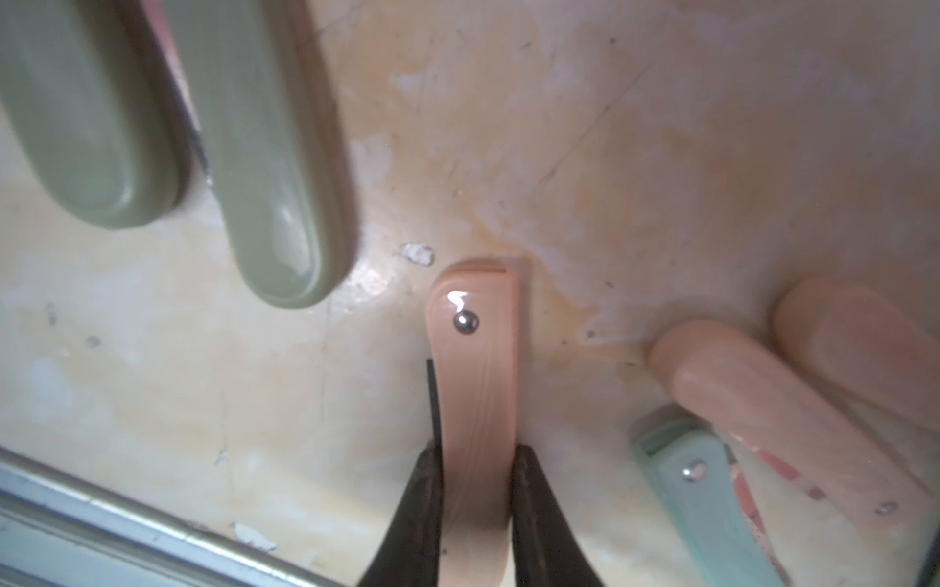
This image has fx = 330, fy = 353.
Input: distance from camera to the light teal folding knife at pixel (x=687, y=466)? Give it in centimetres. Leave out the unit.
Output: 9.2
